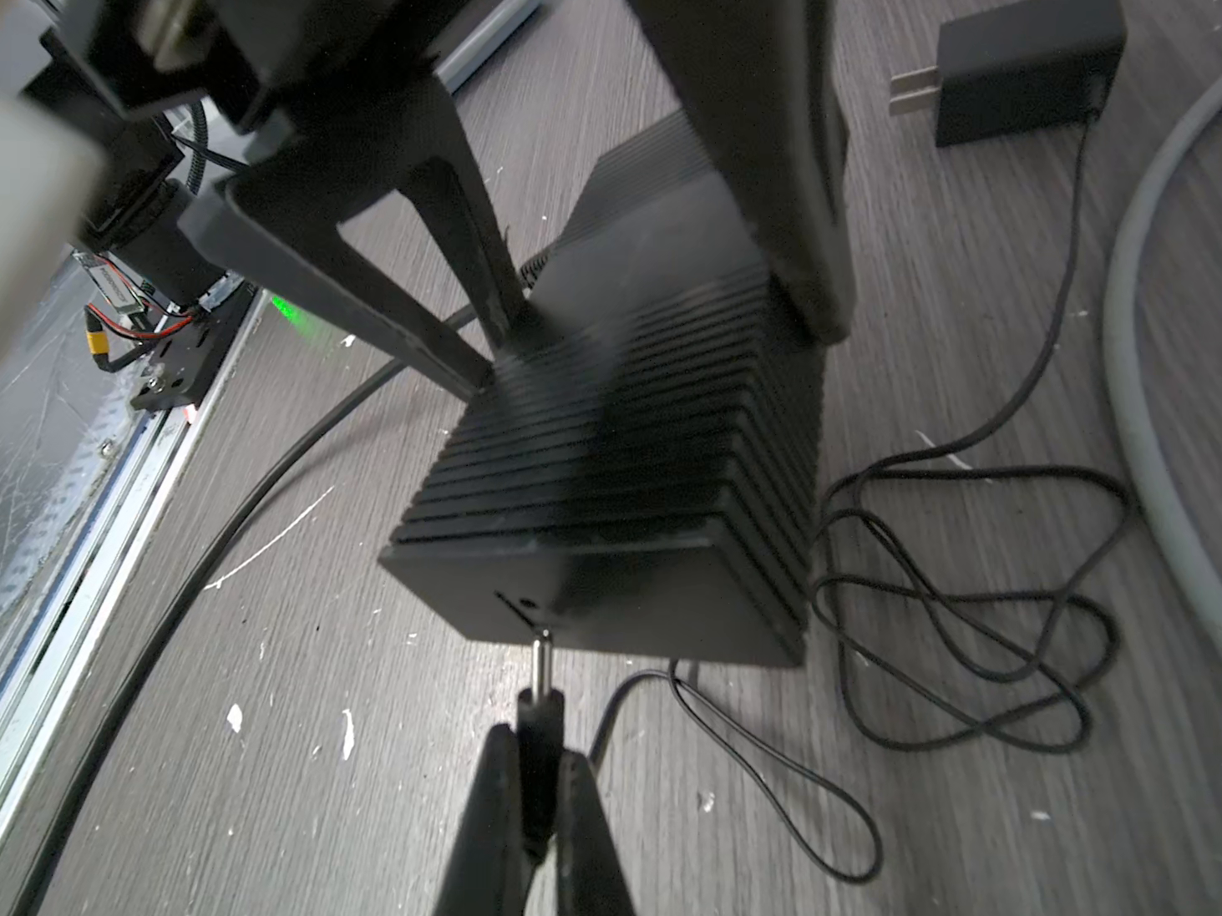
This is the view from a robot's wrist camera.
how wide the plug is? A rough figure will do. Tell me briefly. Answer: Close to 42 millimetres.
